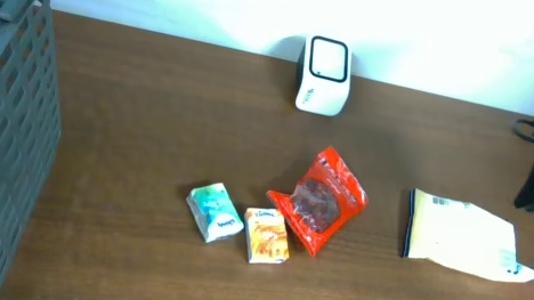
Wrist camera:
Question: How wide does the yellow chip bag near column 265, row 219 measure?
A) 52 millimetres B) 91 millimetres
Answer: A

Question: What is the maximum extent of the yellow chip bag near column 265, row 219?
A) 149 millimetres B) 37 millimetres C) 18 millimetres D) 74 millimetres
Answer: D

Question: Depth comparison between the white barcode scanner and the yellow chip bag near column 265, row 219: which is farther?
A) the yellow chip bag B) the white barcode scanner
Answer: B

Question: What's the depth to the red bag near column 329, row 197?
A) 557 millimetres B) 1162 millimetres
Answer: A

